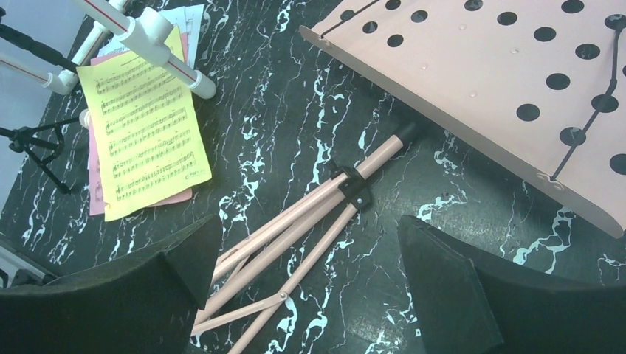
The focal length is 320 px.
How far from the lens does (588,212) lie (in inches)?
9.85

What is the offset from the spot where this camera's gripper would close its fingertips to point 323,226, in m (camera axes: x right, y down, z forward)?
(0.015, 0.042, 0.274)

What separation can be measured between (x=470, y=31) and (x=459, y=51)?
0.096 ft

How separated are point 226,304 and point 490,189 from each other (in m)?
0.372

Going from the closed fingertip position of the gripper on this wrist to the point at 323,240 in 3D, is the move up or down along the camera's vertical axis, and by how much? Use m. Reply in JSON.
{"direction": "down", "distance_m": 0.057}

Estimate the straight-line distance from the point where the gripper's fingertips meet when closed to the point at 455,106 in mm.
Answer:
257

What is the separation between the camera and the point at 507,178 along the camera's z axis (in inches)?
14.10

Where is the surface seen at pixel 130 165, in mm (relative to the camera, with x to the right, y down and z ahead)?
(-311, -25, 540)

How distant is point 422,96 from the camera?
1.027 ft

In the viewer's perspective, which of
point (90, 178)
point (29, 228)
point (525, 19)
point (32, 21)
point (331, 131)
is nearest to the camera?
point (525, 19)

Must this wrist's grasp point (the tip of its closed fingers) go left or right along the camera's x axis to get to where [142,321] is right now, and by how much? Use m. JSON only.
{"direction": "left", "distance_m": 0.042}

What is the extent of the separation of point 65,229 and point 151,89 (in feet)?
1.069

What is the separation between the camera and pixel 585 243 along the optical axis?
319 mm

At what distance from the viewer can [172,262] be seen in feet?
0.318

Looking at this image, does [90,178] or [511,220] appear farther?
[90,178]

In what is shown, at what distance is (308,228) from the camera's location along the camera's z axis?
40.2cm

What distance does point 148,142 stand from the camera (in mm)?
535

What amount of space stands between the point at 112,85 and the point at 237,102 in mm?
250

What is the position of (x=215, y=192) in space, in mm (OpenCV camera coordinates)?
(-154, 19, 501)

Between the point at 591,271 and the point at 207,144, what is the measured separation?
0.522m

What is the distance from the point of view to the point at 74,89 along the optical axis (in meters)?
0.702

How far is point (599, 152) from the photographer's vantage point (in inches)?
10.88

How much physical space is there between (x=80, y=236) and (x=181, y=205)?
24.1cm

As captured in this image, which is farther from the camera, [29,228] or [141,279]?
[29,228]

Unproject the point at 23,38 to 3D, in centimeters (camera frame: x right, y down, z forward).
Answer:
(-45.5, -22.3, 49.9)

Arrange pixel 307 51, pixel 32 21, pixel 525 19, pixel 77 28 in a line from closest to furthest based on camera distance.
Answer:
pixel 525 19 < pixel 307 51 < pixel 32 21 < pixel 77 28
